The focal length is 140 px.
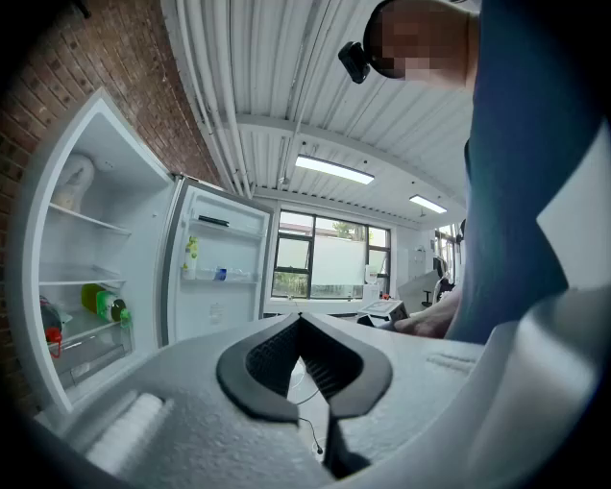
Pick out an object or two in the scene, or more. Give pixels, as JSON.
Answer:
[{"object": "fridge", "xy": [85, 277]}]

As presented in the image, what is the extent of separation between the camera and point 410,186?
2.50 meters

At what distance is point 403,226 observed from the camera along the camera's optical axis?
3903mm

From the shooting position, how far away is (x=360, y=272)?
361.4cm

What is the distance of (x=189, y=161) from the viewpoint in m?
1.20

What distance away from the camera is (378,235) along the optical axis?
3.88m

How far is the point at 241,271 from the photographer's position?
0.61 meters

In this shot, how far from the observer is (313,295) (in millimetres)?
3326

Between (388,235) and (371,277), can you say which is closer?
(371,277)

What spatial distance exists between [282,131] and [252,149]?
79.7cm

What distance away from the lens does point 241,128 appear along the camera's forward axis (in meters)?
1.43

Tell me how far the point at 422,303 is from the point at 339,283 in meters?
2.15

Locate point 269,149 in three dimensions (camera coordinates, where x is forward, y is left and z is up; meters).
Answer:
(2.035, 0.573, 1.524)

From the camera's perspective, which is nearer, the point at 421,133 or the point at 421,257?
the point at 421,133

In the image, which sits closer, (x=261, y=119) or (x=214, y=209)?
(x=214, y=209)

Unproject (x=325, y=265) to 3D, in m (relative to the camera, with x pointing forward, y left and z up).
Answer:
(3.442, -0.473, -0.509)

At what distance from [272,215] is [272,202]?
265.5 cm

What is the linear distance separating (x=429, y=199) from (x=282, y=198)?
3.51m
